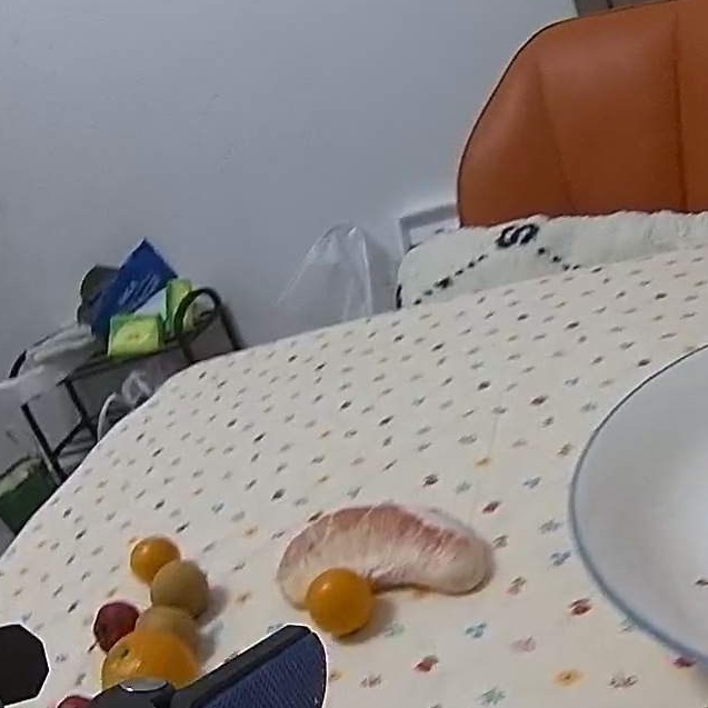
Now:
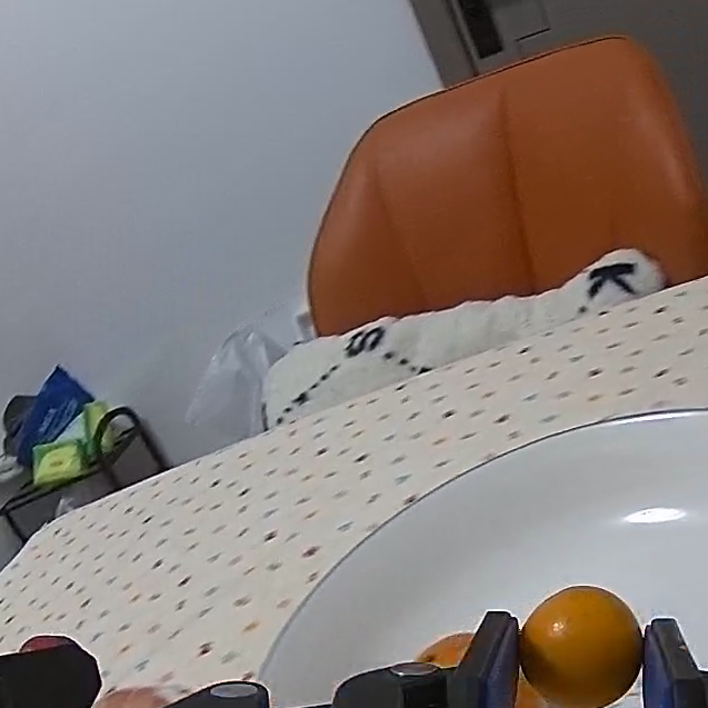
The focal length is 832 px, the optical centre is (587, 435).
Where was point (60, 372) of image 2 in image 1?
[146, 247]
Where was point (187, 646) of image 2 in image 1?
[405, 478]
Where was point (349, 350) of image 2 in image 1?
[499, 242]
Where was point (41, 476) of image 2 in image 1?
[116, 347]
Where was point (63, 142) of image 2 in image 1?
[180, 20]
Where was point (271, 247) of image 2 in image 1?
[381, 147]
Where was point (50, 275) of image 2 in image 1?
[149, 149]
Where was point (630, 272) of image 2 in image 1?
out of view
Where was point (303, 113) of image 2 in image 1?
[432, 20]
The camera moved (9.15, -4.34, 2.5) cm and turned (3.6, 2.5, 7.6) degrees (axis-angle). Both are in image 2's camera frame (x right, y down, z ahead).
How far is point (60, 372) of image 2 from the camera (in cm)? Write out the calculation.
Match in image 1: (146, 247)
Lens distortion: too large to triangulate
Estimated depth ≈ 172.5 cm
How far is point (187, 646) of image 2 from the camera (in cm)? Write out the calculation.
Match in image 1: (405, 478)
Lens distortion: too large to triangulate
Estimated depth ≈ 34.8 cm
